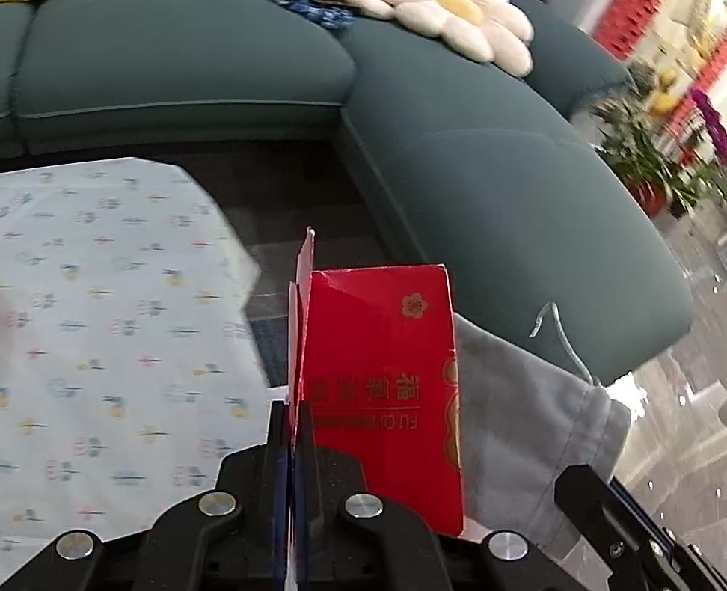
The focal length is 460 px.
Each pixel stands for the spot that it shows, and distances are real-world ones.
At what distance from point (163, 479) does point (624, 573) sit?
0.298 metres

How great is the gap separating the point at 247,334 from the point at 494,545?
34.9 centimetres

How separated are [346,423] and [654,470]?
60.39 inches

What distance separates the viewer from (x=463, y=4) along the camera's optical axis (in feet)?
3.855

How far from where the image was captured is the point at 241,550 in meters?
0.070

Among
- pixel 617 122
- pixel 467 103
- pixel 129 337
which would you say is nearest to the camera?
pixel 129 337

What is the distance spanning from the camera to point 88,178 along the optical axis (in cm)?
42.2

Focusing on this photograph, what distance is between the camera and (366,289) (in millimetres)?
149

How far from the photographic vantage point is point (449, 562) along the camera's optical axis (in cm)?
7.4

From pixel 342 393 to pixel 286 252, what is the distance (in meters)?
0.939

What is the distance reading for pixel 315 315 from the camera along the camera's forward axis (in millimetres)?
148

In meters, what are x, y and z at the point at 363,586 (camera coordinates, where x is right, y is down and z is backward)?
(0.002, 0.049, -0.067)

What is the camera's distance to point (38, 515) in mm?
236

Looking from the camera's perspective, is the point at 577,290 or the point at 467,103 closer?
the point at 577,290

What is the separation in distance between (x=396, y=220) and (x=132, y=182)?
497 mm

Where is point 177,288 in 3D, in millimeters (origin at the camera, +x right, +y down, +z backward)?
(-166, -6, -389)

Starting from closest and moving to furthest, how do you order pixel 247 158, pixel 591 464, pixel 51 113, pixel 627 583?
1. pixel 627 583
2. pixel 591 464
3. pixel 51 113
4. pixel 247 158

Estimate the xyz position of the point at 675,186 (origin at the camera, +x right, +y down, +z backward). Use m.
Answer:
(1.366, -0.451, -1.610)

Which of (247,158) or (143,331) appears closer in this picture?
(143,331)

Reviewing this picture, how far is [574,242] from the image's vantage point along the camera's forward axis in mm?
765

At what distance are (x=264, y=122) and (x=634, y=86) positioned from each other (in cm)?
128.0

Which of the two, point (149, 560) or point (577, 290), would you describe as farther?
point (577, 290)

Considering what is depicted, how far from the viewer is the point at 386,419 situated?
0.452ft
